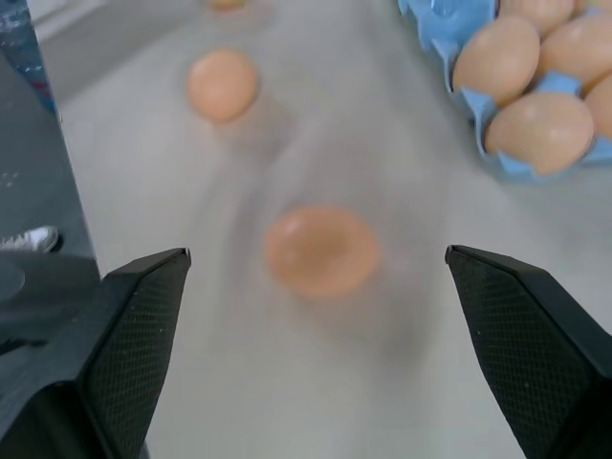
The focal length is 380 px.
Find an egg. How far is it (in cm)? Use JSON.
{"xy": [545, 131], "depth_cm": 18.0}
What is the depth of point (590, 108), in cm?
18.6
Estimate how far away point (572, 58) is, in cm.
20.2
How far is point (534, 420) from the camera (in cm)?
6.6
